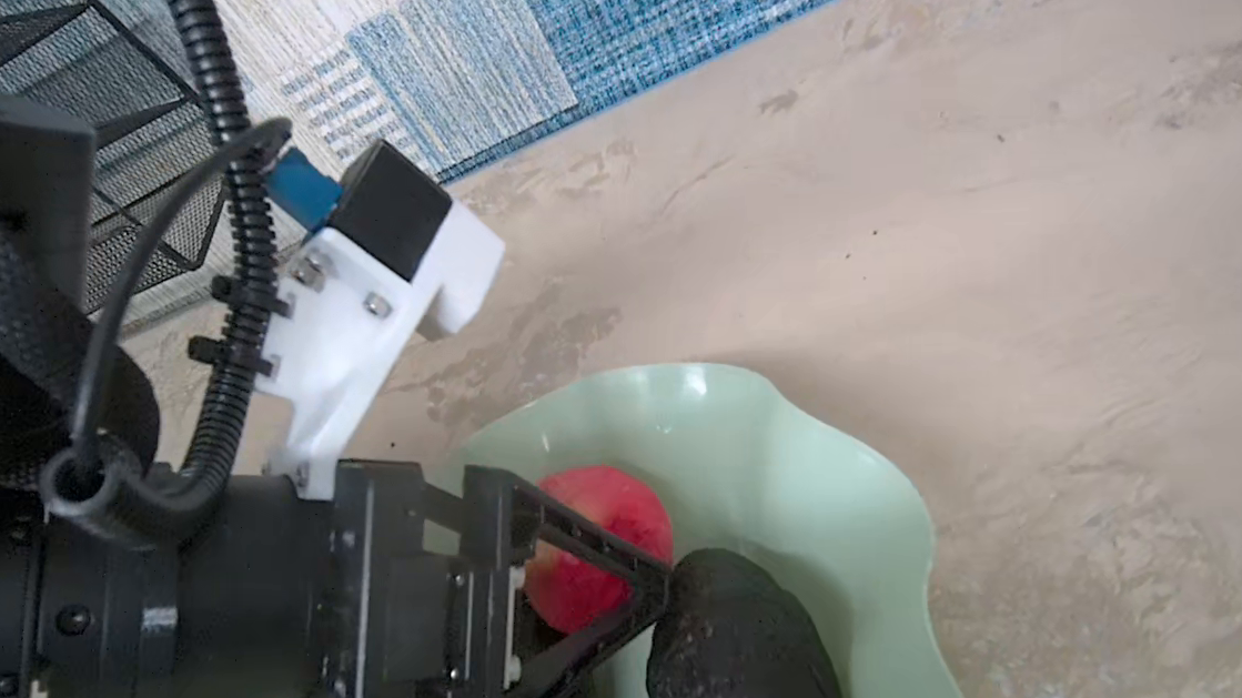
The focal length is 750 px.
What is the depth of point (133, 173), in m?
0.604
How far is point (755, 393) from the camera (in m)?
0.254
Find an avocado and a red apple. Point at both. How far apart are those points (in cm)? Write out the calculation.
Avocado: pixel (744, 690), depth ≈ 20.8 cm
Red apple: pixel (574, 593), depth ≈ 24.7 cm
Difference across the image ≈ 5.3 cm
Depth difference = 24.7 - 20.8 = 3.9 cm
Distance = sqrt(difference across the image^2 + depth difference^2) = sqrt(5.3^2 + 3.9^2) = 6.6 cm
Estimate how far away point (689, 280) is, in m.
0.395
